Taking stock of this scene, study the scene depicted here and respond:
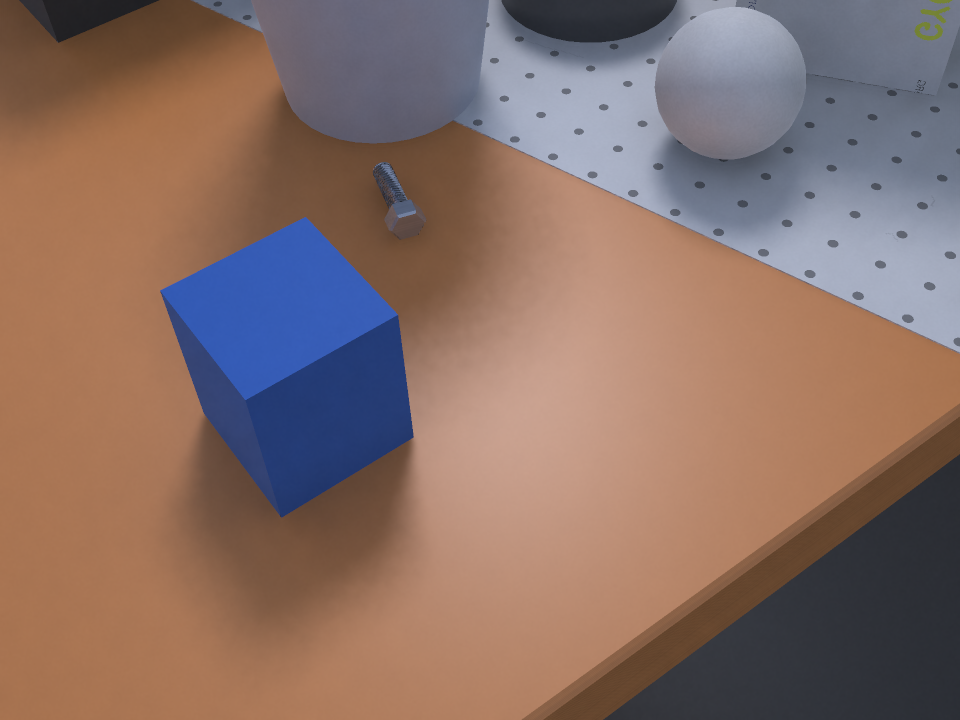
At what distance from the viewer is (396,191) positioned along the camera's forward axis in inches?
12.84

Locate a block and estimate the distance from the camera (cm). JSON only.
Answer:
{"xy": [293, 362], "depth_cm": 24.0}

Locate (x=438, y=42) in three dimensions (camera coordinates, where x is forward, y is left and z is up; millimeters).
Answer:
(324, 11, 88)

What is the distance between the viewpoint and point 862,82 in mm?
359

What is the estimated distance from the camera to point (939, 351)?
11.57 inches

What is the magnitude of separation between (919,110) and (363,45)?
167 millimetres

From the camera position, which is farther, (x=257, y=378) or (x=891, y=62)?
(x=891, y=62)

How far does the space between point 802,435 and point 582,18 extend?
0.161 m

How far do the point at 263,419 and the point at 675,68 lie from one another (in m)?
0.153

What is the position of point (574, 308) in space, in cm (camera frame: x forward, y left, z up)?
(30.7, -2.5, 1.3)

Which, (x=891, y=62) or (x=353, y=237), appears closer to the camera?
(x=353, y=237)

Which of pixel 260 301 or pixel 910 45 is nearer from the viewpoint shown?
pixel 260 301

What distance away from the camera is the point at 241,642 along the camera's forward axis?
0.820 feet

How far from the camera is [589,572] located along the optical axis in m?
0.258

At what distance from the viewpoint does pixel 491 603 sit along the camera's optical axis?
10.00 inches

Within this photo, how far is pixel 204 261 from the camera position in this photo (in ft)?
1.055

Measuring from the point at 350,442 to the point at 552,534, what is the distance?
0.050m

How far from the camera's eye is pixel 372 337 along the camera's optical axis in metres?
0.247
